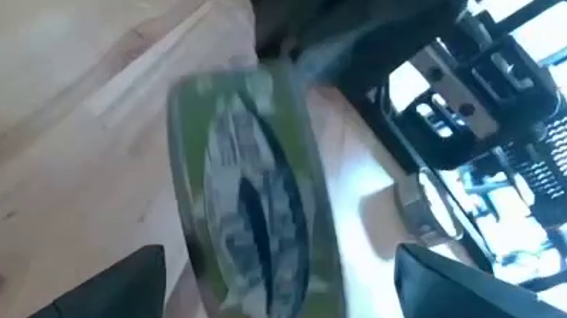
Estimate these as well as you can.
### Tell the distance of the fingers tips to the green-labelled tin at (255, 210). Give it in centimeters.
1.5 cm

